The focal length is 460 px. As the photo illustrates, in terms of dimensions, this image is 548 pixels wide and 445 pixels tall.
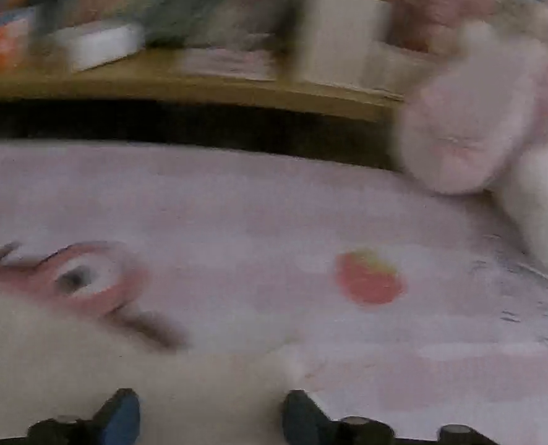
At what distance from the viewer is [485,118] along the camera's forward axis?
10.62 inches

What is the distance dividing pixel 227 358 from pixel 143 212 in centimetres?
10.8

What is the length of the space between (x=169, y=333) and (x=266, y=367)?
1.74 inches

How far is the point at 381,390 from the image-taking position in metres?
0.181

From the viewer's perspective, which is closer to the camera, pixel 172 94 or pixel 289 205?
pixel 289 205

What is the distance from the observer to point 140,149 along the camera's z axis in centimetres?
29.6

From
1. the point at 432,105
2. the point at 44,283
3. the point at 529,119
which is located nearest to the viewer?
the point at 44,283

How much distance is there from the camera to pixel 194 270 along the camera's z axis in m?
0.218

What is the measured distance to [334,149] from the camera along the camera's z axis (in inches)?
13.71

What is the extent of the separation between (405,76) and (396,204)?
104 millimetres

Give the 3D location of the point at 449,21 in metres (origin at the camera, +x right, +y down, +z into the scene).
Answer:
(0.139, -0.157, 0.317)

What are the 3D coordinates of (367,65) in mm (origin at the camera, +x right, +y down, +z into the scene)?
(70, -115, 321)

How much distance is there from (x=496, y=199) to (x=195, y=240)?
214 millimetres

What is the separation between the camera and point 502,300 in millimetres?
241

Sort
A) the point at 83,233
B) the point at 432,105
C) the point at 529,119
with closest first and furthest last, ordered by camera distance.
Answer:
1. the point at 83,233
2. the point at 529,119
3. the point at 432,105

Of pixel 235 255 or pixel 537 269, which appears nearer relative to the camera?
pixel 235 255

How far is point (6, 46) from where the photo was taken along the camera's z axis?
28.2cm

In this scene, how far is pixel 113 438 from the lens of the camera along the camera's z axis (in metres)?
0.095

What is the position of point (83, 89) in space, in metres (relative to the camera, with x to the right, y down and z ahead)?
(-0.129, -0.097, 0.297)

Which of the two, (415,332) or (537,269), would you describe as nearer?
(415,332)

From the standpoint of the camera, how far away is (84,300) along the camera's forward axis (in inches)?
7.55

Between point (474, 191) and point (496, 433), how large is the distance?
17.1 cm

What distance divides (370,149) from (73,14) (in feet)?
0.844
